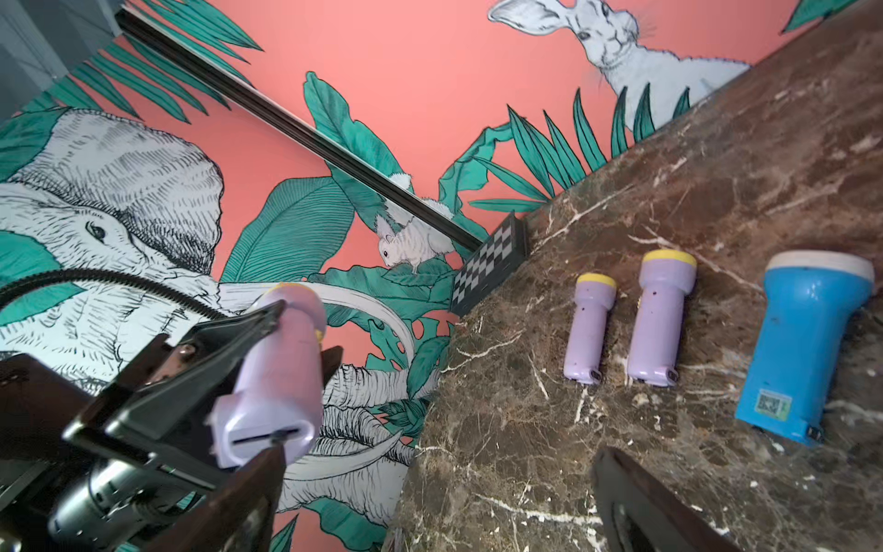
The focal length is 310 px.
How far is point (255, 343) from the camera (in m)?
0.157
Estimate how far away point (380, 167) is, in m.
0.802
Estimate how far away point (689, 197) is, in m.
0.361
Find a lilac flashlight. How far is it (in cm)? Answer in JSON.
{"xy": [667, 280], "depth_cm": 29.9}
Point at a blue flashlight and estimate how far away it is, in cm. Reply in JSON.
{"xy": [786, 376], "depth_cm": 20.2}
